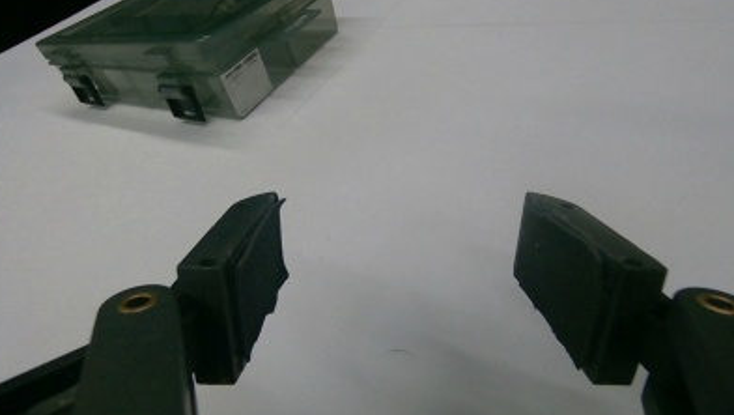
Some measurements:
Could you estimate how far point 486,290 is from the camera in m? 0.14 meters
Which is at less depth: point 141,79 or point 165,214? Point 165,214
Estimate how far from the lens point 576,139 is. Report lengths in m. 0.18 meters
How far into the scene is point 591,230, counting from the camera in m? 0.08 meters
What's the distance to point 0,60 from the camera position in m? 0.47 meters
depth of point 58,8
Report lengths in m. 0.73 meters
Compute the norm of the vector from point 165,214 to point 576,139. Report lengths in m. 0.20 meters
